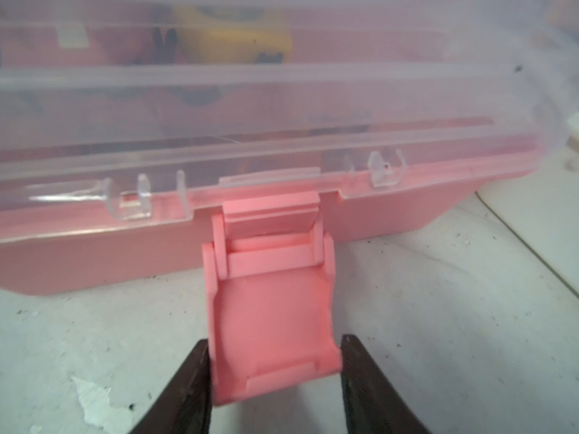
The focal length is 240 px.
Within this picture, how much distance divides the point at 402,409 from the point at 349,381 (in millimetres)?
25

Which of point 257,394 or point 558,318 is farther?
point 558,318

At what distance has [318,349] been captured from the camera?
87 mm

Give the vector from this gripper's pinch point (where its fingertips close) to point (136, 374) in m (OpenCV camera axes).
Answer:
(-0.065, 0.018, 0.013)

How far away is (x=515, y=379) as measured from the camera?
5.51 inches

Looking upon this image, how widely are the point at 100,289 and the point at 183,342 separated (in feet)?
0.169

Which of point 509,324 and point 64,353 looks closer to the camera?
point 64,353

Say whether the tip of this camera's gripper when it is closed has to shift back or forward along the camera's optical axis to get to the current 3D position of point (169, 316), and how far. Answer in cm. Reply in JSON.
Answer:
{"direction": "forward", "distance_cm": 2.6}

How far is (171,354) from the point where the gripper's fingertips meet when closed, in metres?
0.056

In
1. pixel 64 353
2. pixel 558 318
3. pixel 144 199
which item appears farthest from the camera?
pixel 558 318

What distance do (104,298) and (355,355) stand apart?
0.123 meters

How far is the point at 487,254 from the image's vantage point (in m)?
0.176

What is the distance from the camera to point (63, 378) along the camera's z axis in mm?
103

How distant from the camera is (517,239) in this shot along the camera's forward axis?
0.188 meters

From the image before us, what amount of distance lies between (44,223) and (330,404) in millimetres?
131

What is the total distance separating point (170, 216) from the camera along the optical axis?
0.227ft

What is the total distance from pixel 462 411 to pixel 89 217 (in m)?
0.178

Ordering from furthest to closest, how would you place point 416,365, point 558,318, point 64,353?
point 558,318
point 416,365
point 64,353

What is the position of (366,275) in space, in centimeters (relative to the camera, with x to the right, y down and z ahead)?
(4.6, 3.3, 15.3)

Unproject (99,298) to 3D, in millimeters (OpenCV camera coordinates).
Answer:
(-98, 39, 119)

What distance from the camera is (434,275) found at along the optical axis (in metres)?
0.161

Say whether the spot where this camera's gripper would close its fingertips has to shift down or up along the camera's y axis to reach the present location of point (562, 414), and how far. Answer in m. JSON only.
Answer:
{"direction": "down", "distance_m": 0.046}

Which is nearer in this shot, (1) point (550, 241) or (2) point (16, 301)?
(2) point (16, 301)

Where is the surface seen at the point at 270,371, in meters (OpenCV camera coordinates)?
(-0.007, 0.048, 0.082)

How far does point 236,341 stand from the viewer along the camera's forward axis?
0.081 metres

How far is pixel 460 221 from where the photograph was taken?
0.186 metres
